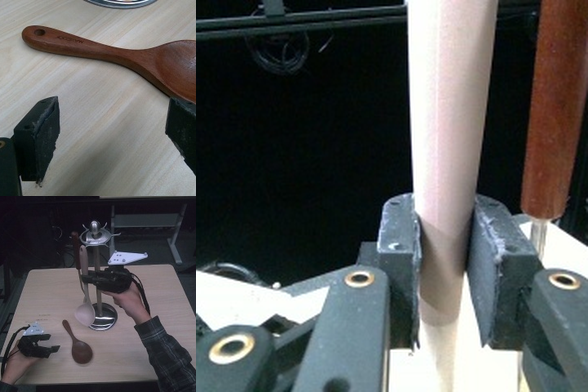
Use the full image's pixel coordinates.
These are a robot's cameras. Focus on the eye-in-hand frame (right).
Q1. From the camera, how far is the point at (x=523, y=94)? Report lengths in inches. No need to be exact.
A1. 47 inches

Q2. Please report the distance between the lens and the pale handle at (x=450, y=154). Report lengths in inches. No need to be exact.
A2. 3 inches

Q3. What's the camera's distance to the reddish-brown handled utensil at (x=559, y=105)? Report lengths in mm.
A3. 115 millimetres

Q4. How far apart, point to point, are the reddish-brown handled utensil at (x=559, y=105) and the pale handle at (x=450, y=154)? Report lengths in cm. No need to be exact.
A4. 6 centimetres

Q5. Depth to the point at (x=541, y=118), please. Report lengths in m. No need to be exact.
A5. 0.12 metres

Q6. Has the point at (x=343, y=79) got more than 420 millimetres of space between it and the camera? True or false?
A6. true

